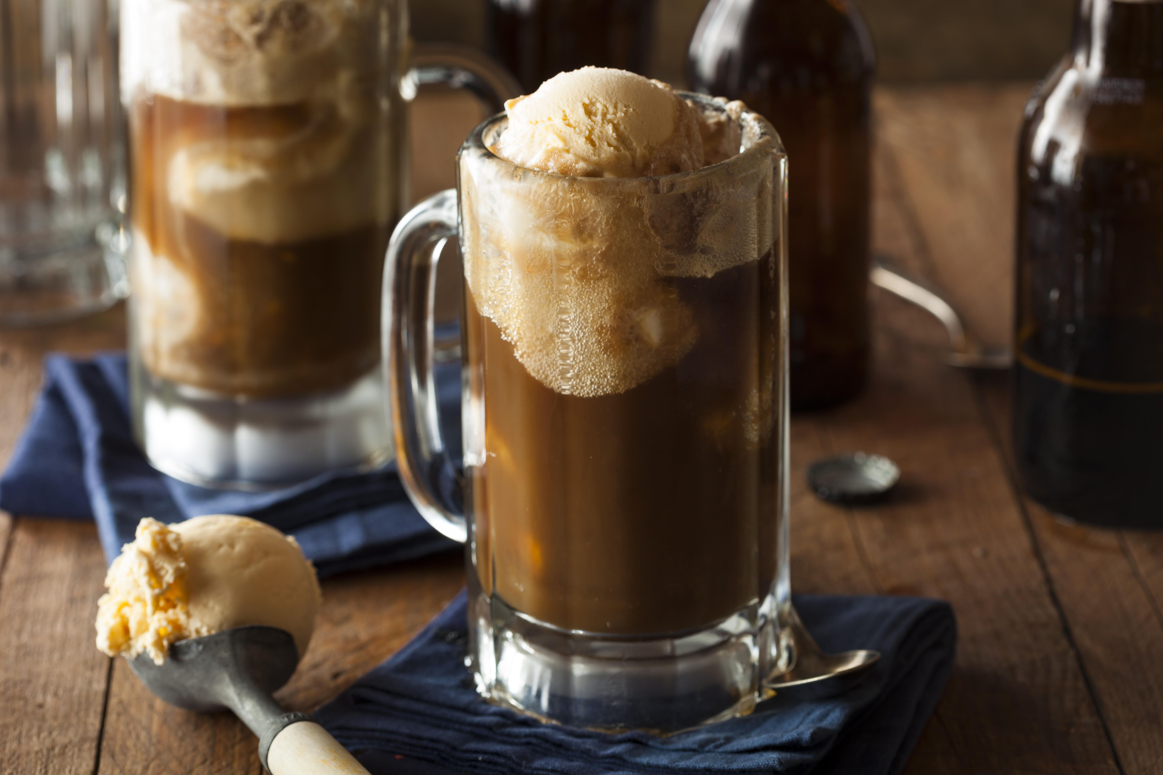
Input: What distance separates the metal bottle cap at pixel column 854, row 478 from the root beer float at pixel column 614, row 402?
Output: ~189mm
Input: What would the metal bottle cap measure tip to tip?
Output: ~30mm
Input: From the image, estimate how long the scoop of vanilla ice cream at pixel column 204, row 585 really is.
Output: ~55mm
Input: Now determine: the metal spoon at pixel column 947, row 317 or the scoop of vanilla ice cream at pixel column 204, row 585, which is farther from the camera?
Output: The metal spoon
